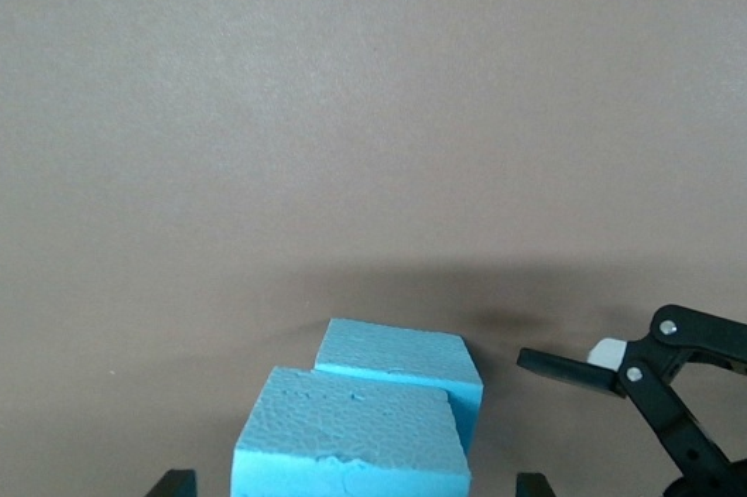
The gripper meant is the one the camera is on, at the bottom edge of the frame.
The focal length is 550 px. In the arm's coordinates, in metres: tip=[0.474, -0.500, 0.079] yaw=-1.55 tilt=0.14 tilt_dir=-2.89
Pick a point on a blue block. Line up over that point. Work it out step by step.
Blue block: pixel (357, 349)
Going straight down, the gripper lands at: (358, 485)
Error right in the picture ≈ 0.000 m
Error up in the picture ≈ 0.028 m
Picture right, in the arm's axes = (cos(yaw), sin(yaw)) = (cos(-1.55), sin(-1.55)) = (0.021, -1.000)
Picture up, in the arm's axes = (-sin(yaw), cos(yaw)) = (1.000, 0.021)
Move = error right * picture right + error up * picture up = 0.000 * (0.021, -1.000) + 0.028 * (1.000, 0.021) = (0.028, 0.001) m
Goal = tip + move = (0.474, -0.500) + (0.028, 0.001) = (0.502, -0.499) m
Length of the move = sqrt(0.028^2 + 0.001^2) = 0.028 m
Lined up before moving (within 0.02 m)? 0.028 >= 0.02, so no
